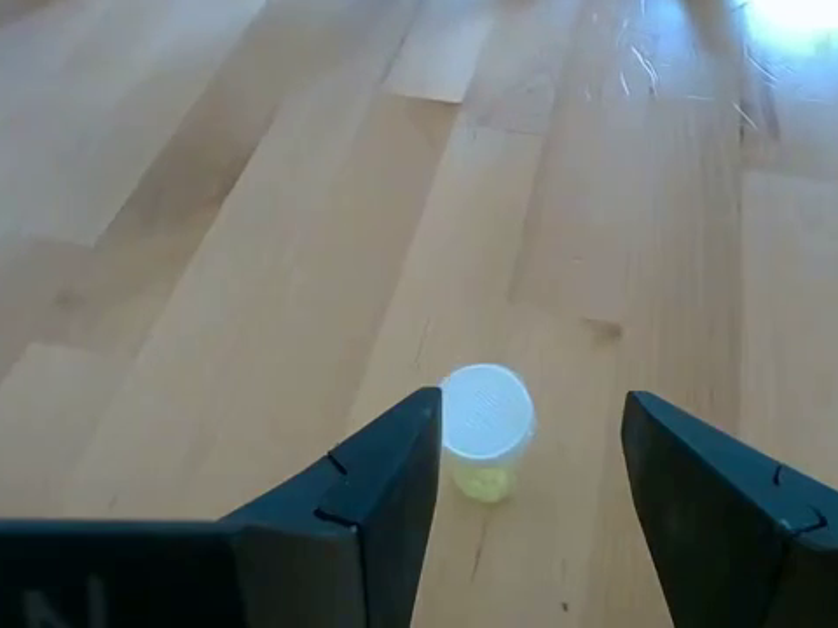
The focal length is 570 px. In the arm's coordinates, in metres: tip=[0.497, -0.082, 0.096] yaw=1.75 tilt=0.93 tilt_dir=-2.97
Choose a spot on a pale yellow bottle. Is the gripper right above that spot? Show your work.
Pale yellow bottle: pixel (487, 402)
Going straight down, the gripper lands at: (514, 532)
Gap right in the picture ≈ -0.009 m
Gap up in the picture ≈ 0.019 m
Picture right, in the arm's axes = (cos(yaw), sin(yaw)) = (cos(1.75), sin(1.75)) = (-0.178, 0.984)
Picture up, in the arm's axes = (-sin(yaw), cos(yaw)) = (-0.984, -0.178)
Move = gap right × picture right + gap up × picture up = -0.009 × (-0.178, 0.984) + 0.019 × (-0.984, -0.178) = (-0.017, -0.012) m
Target = tip + move = (0.497, -0.082) + (-0.017, -0.012) = (0.480, -0.094) m
Distance to move = √((-0.017)² + (-0.012)²) = 0.021 m
Lined up (within 0.02 m)? 0.021 ≥ 0.02, so no
